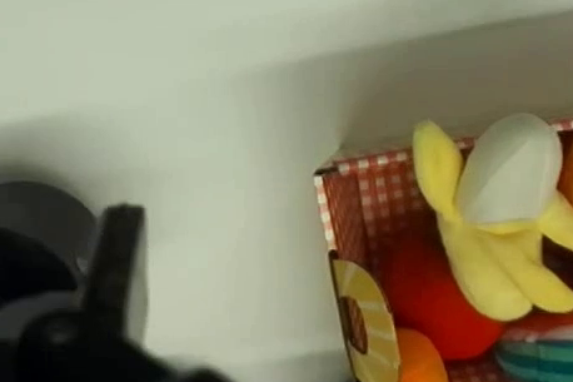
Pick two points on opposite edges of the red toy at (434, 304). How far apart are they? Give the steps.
True size: about 8.1 cm
Opposite edges: (392, 248), (474, 357)
Size in the image = sqrt((474 - 392)^2 + (357 - 248)^2) = 136 px
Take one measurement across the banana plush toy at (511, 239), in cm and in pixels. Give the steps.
True size: about 9.6 cm
Opposite edges: (481, 135), (531, 307)
Size in the image = sqrt((531 - 481)^2 + (307 - 135)^2) = 179 px
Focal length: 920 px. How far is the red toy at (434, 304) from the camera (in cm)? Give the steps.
Depth = focal length * true size / size in the image = 920 * 8.1 / 136 = 54.8 cm
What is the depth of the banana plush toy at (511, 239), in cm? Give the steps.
Depth = focal length * true size / size in the image = 920 * 9.6 / 179 = 49.3 cm
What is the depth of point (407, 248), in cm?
56.7
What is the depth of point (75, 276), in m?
0.516
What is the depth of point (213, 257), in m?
0.620
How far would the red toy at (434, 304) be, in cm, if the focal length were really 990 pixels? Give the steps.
Depth = focal length * true size / size in the image = 990 * 8.1 / 136 = 59.0 cm
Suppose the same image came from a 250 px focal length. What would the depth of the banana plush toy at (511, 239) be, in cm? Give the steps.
Depth = focal length * true size / size in the image = 250 * 9.6 / 179 = 13.4 cm
